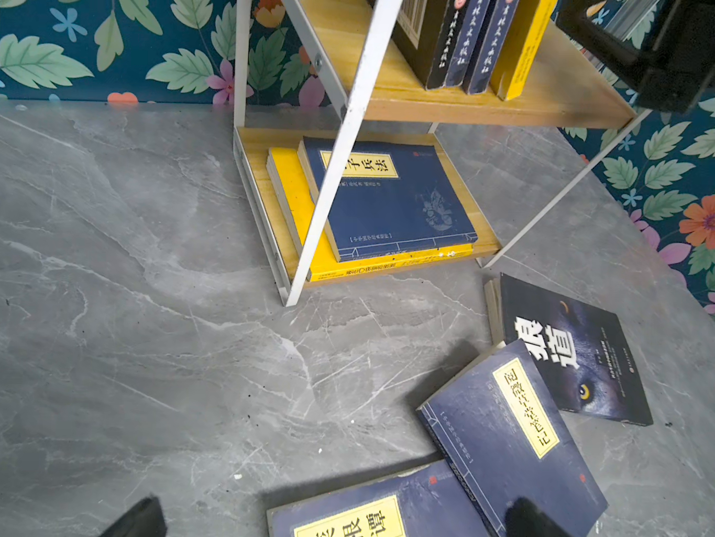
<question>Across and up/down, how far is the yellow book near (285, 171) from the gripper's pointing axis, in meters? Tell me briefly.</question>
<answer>Go 0.056 m left and 0.050 m up.</answer>
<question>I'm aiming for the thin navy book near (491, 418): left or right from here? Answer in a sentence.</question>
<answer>Relative to the end effector, the thin navy book near (491, 418) falls on the right.</answer>
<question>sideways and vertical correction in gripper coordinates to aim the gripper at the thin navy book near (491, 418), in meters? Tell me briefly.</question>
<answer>It's 0.150 m right and 0.154 m down.</answer>
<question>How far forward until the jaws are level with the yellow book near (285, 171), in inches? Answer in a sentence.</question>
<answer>For the fingertips to be even with the yellow book near (285, 171), the arm must advance 12.5 in.</answer>
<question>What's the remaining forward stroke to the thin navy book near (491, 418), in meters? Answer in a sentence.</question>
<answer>Along the tool axis, the thin navy book near (491, 418) sits beyond the tool tip by 0.207 m.</answer>
